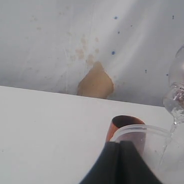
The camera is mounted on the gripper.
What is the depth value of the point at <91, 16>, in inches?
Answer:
Maybe 26.7 inches.
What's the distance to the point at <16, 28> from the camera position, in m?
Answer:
Roughly 0.703 meters from the viewpoint.
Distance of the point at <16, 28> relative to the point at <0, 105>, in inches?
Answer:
Looks like 8.9 inches.
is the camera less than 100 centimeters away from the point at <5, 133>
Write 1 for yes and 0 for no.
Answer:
1
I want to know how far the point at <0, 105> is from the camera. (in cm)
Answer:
Depth: 61.4 centimeters.
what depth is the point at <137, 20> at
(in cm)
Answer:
I'd say 67.1 centimeters.
